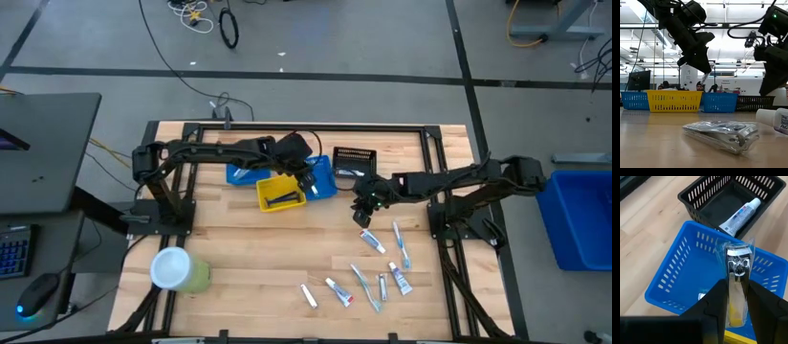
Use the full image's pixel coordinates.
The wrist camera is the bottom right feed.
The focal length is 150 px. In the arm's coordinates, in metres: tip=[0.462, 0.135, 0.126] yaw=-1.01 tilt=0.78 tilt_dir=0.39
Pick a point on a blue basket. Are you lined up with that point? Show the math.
Blue basket: pixel (689, 277)
Spot straight below the gripper: (737, 287)
Offset right in the picture ≈ -0.043 m
Offset up in the picture ≈ 0.045 m
Picture right, in the arm's axes = (cos(yaw), sin(yaw)) = (cos(-1.01), sin(-1.01)) = (0.532, -0.847)
Picture up, in the arm's axes = (-sin(yaw), cos(yaw)) = (0.847, 0.532)
Move = offset right × picture right + offset up × picture up = -0.043 × (0.532, -0.847) + 0.045 × (0.847, 0.532) = (0.015, 0.060) m
New position = tip + move = (0.462, 0.135) + (0.015, 0.060) = (0.477, 0.195) m
Distance to move = √(0.015² + 0.060²) = 0.062 m
Lined up (within 0.02 m)? 0.062 ≥ 0.02, so no
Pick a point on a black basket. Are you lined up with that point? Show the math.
Black basket: pixel (731, 197)
Spot straight below the gripper: (737, 287)
Offset right in the picture ≈ 0.026 m (as if seen from straight overhead; perspective puts the point's pixel left of the landing spot)
Offset up in the picture ≈ 0.212 m
Picture right, in the arm's axes = (cos(yaw), sin(yaw)) = (cos(-1.01), sin(-1.01)) = (0.532, -0.847)
Picture up, in the arm's axes = (-sin(yaw), cos(yaw)) = (0.847, 0.532)
Move = offset right × picture right + offset up × picture up = 0.026 × (0.532, -0.847) + 0.212 × (0.847, 0.532) = (0.193, 0.091) m
New position = tip + move = (0.462, 0.135) + (0.193, 0.091) = (0.655, 0.226) m
Distance to move = √(0.193² + 0.091²) = 0.213 m
Lined up (within 0.02 m)? 0.213 ≥ 0.02, so no
